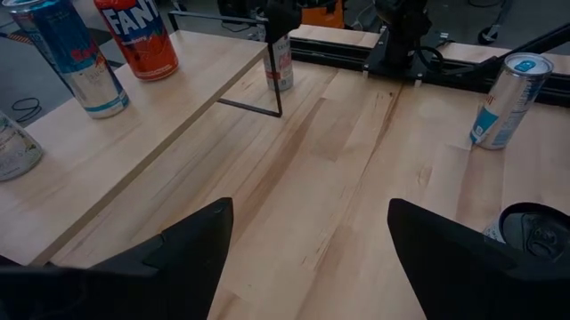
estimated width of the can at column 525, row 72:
2.1 inches
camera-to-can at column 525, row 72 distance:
14.0 inches
